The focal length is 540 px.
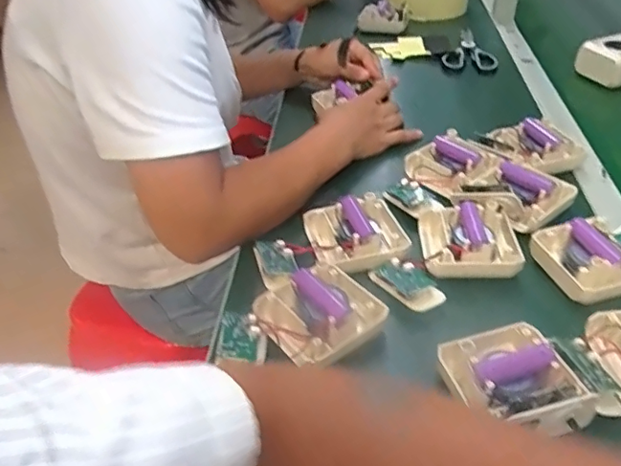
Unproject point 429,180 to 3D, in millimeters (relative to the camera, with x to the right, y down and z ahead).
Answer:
(146, -65, 666)

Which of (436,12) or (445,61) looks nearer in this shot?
(445,61)

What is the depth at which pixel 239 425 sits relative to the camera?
10.25 inches

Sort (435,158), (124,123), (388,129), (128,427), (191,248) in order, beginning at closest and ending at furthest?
(128,427)
(124,123)
(191,248)
(435,158)
(388,129)

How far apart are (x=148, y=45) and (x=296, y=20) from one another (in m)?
1.021

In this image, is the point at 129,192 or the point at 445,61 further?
the point at 445,61

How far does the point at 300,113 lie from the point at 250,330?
58.3 cm

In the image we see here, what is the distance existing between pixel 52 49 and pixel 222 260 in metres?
0.365

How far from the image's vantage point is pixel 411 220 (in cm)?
61.1

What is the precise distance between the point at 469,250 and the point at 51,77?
0.450 m

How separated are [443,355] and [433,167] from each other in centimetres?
30.1

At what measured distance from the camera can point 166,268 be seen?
76.6cm

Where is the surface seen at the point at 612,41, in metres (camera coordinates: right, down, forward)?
(0.524, -0.331, 0.938)

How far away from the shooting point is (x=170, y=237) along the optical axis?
1.865 ft

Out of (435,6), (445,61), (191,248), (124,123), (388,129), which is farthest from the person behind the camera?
(435,6)

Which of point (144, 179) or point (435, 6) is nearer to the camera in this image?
point (144, 179)

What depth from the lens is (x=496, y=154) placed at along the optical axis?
0.684 meters

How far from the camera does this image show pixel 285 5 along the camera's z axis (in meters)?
1.499

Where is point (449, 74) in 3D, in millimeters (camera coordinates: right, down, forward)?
(262, -300, 1026)

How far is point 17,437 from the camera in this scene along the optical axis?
19.5 centimetres

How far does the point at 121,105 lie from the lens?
0.500 m

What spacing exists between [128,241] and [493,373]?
0.508 metres

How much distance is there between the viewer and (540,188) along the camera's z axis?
600mm
